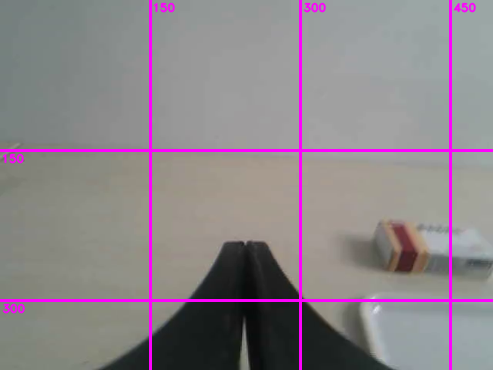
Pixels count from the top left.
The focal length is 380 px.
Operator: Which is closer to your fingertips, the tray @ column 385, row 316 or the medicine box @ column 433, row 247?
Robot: the tray
